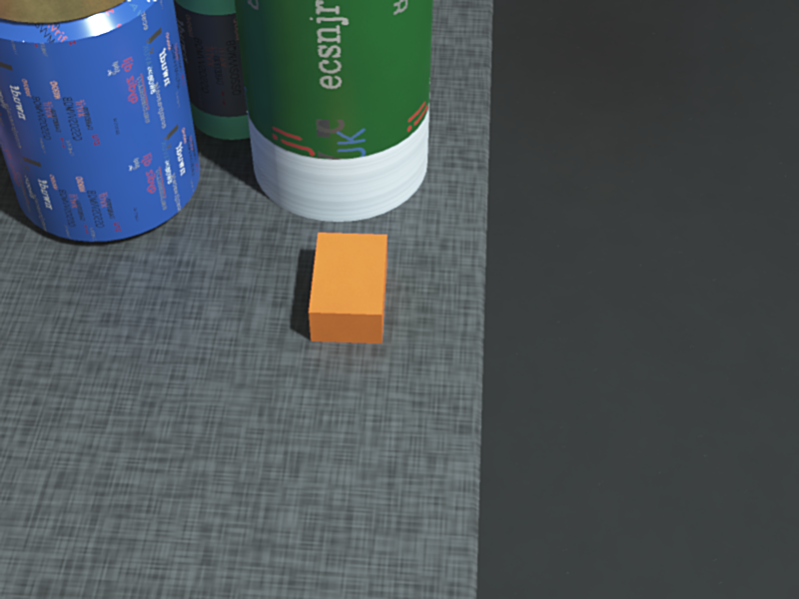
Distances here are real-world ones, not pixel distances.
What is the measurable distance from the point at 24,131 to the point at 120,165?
4.3 centimetres

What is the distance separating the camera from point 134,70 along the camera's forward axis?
19.47 inches

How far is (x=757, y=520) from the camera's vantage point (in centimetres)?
123.2

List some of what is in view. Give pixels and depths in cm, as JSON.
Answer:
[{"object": "block", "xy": [349, 289], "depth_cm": 51.6}]

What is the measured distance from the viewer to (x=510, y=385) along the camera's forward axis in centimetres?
134.6

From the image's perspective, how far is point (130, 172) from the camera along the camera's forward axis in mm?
528

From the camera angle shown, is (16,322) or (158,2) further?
(16,322)

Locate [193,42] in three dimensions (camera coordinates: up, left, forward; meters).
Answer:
(0.124, 0.099, 0.569)

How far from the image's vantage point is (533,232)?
4.952ft

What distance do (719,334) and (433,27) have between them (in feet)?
2.726

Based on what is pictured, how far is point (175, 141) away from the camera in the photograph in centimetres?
54.0

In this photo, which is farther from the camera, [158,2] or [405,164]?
[405,164]

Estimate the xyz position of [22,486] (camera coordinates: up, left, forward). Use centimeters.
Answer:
(-7.5, 15.0, 47.1)

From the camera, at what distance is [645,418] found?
131.7 cm

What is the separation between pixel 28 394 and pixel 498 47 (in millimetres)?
1366

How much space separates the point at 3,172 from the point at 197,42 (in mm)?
120

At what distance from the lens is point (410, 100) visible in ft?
1.760

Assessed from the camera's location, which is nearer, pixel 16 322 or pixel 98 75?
pixel 98 75
